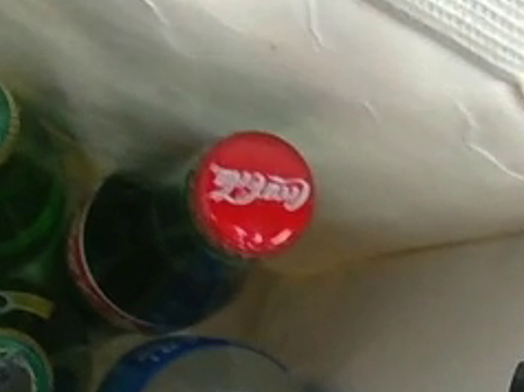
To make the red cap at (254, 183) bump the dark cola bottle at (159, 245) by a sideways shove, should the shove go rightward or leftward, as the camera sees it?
leftward

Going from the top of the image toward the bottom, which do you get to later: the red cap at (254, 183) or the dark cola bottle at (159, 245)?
the dark cola bottle

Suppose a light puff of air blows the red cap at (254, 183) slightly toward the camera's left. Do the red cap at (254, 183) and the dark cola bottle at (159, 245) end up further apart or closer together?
closer together

